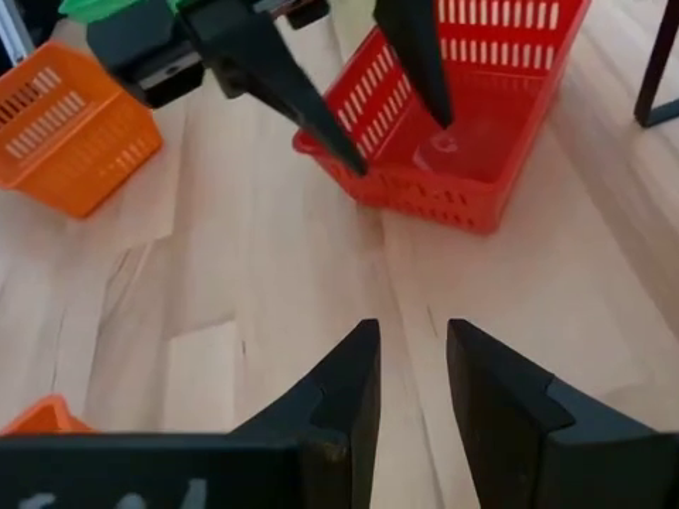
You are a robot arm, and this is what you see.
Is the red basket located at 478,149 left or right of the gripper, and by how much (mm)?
Maybe 51mm to the right.
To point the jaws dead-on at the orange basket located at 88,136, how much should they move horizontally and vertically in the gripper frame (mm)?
The alignment correction needed for the orange basket located at 88,136 in the gripper's own frame is 207mm to the left and 24mm up.
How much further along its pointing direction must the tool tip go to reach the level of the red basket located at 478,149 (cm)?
Looks like 18.8cm.
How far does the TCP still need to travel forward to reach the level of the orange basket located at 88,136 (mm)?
Looks like 224mm.
